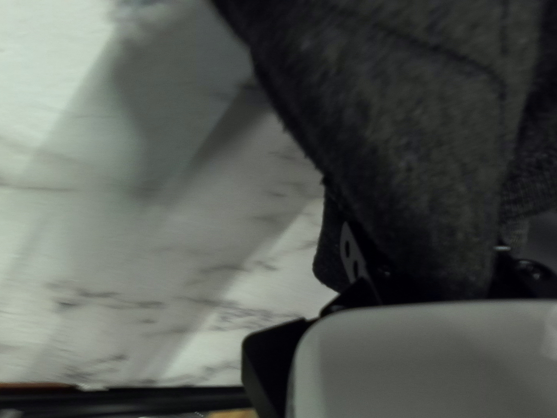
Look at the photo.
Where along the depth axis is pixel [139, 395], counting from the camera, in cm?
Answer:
~34.4 cm.
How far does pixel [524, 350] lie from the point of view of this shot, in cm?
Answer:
~7.2 cm.
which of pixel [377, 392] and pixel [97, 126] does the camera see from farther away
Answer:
Pixel [97, 126].
